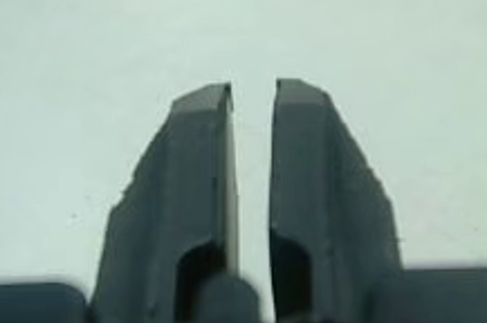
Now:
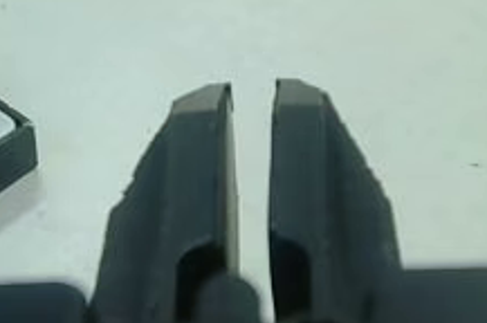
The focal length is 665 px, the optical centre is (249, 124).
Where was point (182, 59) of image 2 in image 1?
[109, 139]
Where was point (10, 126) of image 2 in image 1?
out of view
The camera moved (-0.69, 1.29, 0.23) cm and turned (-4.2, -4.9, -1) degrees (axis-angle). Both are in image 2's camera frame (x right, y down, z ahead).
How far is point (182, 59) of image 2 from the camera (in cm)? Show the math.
Match in image 1: (109, 139)
Lens distortion: small
Corrected for the turn = (109, 139) rotated by (4.2, 4.9, 1) degrees = (168, 88)
Shift in y = 88 − 59 = 29 px
Pixels from centre = 88 − 124 = -36 px
Depth = (focal length × move down − pixels from centre × move ahead) / shift = (665 × 1.29 − (-36) × 0.23) / 29 = (857.85 − (-8.28)) / 29 = 866.13 / 29 = 29.9 cm
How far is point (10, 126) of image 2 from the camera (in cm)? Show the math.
Match in image 1: out of view, so can't triangulate
Estimated depth ≈ 22.3 cm
